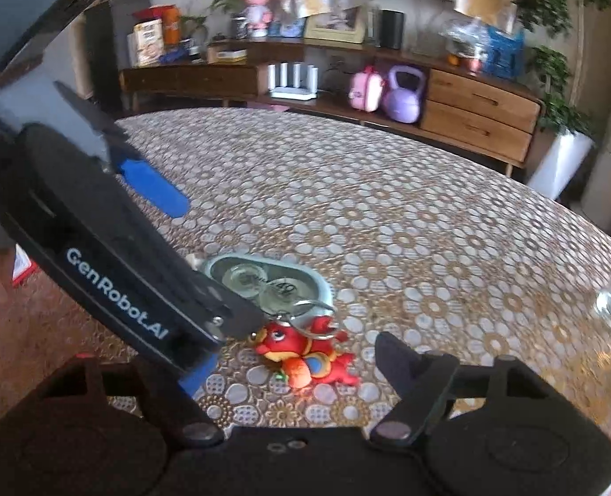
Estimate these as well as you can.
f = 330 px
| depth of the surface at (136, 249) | 8.3 centimetres. |
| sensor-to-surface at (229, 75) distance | 158.8 centimetres. |
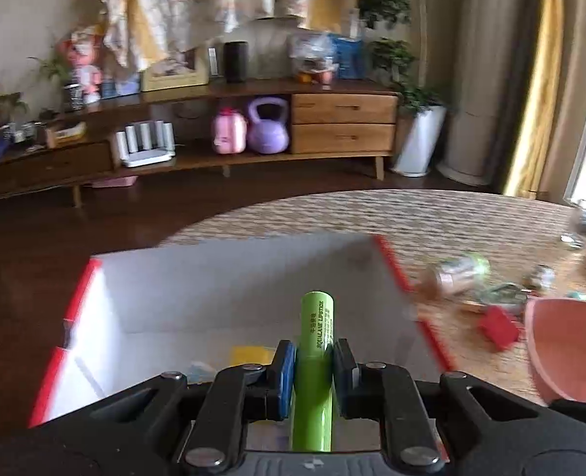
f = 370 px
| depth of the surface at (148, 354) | 34.9 centimetres. |
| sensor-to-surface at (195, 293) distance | 35.6 centimetres. |
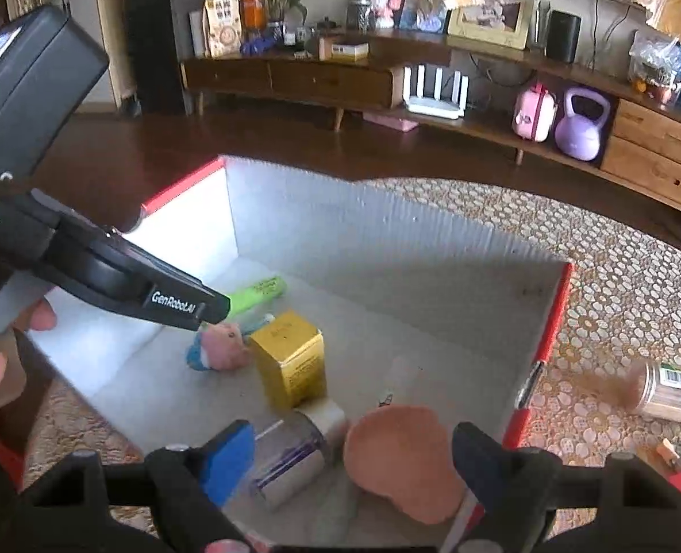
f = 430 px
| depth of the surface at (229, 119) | 209.3 centimetres. |
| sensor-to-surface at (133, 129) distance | 218.7 centimetres. |
